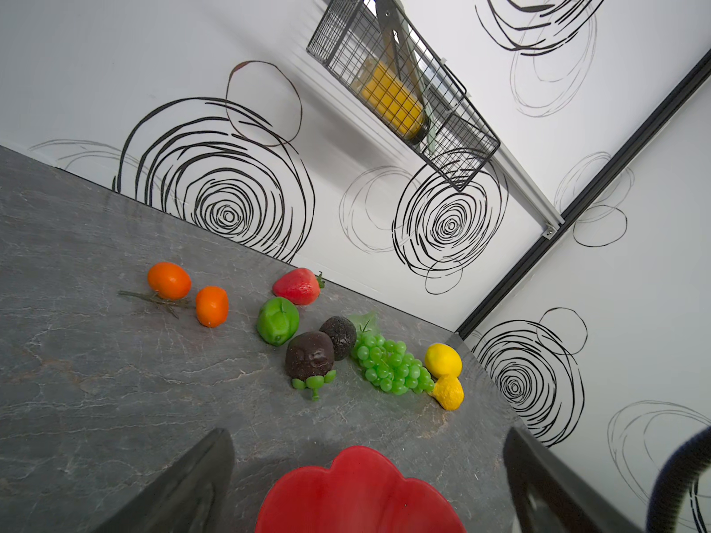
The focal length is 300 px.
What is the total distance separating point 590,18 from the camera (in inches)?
22.28

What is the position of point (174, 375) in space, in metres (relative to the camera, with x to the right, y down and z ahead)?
(-0.170, 0.096, 0.289)

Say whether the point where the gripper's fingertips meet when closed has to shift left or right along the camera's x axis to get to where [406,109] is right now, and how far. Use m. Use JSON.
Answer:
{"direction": "right", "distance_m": 0.061}

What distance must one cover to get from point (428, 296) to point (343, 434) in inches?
21.59

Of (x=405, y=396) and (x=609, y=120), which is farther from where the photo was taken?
(x=609, y=120)

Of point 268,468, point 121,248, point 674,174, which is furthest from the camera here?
point 674,174

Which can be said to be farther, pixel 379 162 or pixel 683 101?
pixel 683 101

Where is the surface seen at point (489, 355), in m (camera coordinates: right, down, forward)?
(0.413, 0.254, 0.885)

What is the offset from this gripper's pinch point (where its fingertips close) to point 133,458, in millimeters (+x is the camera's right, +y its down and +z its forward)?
(-165, 78, 129)

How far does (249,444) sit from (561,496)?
279 millimetres

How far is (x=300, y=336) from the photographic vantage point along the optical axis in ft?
1.19

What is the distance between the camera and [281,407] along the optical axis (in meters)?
0.33

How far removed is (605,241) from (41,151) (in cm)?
113.4

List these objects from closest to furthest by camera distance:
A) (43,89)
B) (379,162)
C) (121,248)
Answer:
(121,248) → (43,89) → (379,162)

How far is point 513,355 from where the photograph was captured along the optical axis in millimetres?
830

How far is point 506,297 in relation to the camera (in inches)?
35.60

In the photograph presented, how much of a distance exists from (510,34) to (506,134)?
17.2cm

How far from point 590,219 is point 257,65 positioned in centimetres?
88.0

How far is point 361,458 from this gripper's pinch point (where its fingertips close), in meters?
0.22

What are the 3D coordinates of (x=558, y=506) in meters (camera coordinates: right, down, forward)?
(0.046, 0.051, 0.065)

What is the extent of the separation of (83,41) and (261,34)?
0.22 meters

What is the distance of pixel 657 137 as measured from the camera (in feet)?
2.40

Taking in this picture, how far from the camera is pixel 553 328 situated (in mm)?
774

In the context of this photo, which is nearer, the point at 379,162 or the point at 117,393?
the point at 117,393

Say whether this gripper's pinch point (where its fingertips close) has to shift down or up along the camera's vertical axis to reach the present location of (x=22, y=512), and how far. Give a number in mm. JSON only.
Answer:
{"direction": "down", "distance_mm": 78}

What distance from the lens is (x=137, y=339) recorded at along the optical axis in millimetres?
295

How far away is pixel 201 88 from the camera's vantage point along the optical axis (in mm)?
467
